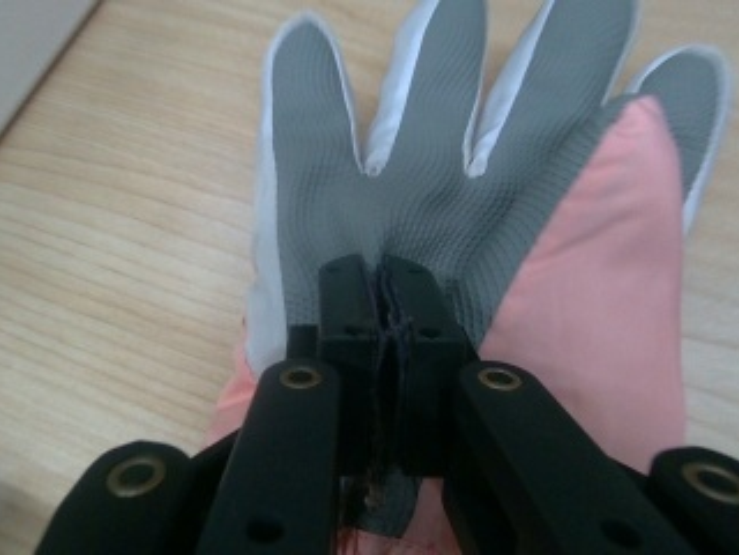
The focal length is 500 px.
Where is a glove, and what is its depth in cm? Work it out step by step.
Position in the image: (530, 190)
Opposite edges: (256, 196), (679, 254)
Span in the image = sqrt((679 - 256)**2 + (254 - 196)**2) = 427 px
Real span ~ 10.4 cm
Depth = focal length * real span / span in the image = 500 * 10.4 / 427 = 12.2 cm
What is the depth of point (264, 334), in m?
0.106
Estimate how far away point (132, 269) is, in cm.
16.6
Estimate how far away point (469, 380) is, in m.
0.072
